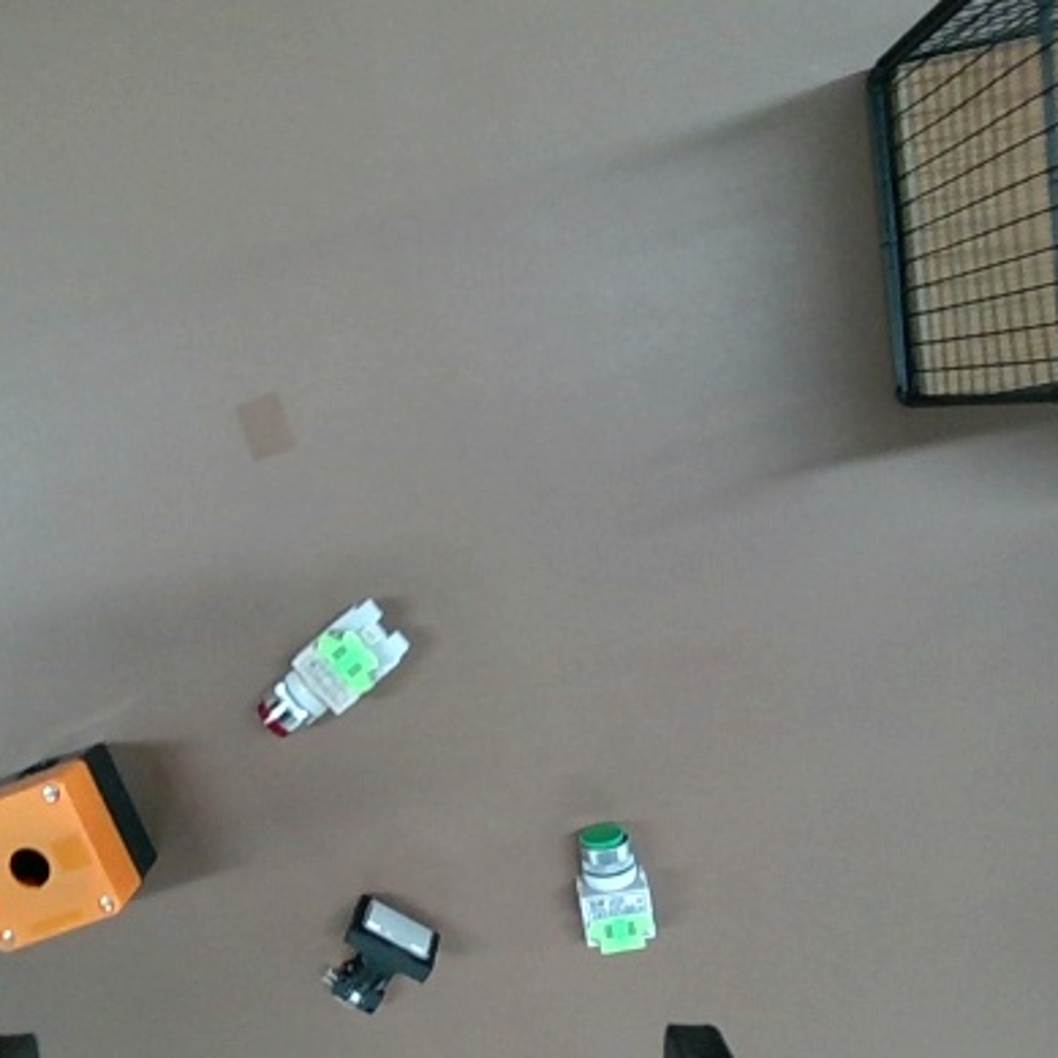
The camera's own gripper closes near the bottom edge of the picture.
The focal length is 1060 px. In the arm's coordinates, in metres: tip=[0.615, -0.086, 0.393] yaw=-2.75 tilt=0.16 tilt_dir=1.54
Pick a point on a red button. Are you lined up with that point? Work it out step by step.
Red button: at (322, 681)
Spot straight below the gripper: (457, 592)
Gap right in the image ≈ -0.068 m
Gap up in the image ≈ -0.040 m
Image right, in the arm's axes = (cos(yaw), sin(yaw)) = (cos(-2.75), sin(-2.75)) = (-0.924, -0.382)
Image up, in the arm's axes = (-sin(yaw), cos(yaw)) = (0.382, -0.924)
Move = gap right × image right + gap up × image up = -0.068 × (-0.924, -0.382) + (-0.040) × (0.382, -0.924) = (0.048, 0.063) m
New position = tip + move = (0.615, -0.086) + (0.048, 0.063) = (0.663, -0.023) m
Length of the move = √(0.048² + 0.063²) = 0.079 m
Lined up (within 0.02 m)? 0.079 ≥ 0.02, so no
